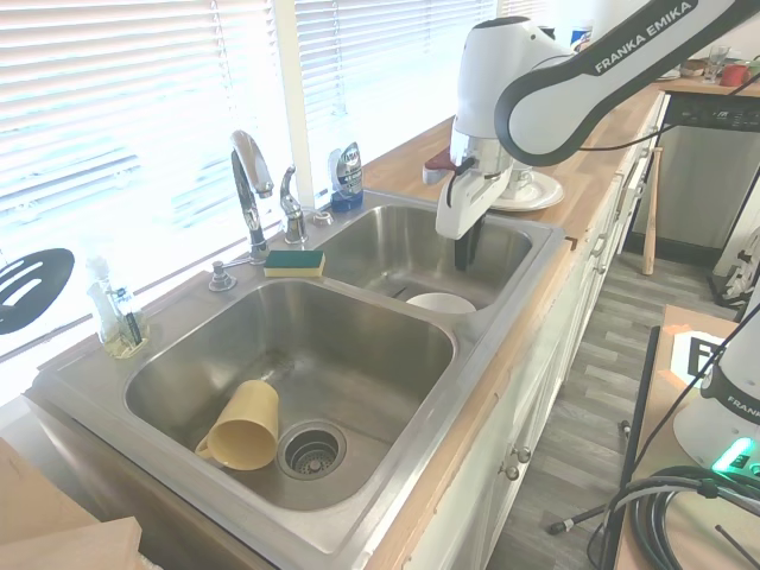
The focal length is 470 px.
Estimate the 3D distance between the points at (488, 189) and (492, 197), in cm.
3.2
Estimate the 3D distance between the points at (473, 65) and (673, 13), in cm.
21.5
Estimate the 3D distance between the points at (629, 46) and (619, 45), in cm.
0.9
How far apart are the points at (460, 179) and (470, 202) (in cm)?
4.3
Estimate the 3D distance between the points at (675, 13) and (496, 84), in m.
0.19
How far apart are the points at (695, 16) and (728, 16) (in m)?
0.03
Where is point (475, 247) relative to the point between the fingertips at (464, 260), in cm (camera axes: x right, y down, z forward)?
1.6, -2.1, -0.5
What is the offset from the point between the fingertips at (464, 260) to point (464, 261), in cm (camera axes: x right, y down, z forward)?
-0.5, 0.3, -3.0
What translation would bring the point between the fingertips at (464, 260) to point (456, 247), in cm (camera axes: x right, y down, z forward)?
-2.0, -1.8, -4.0
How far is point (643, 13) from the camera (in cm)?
42.4
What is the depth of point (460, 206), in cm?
61.1
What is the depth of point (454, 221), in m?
0.62
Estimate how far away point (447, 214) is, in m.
0.62
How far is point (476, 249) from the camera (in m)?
0.77
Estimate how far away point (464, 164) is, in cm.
61.6
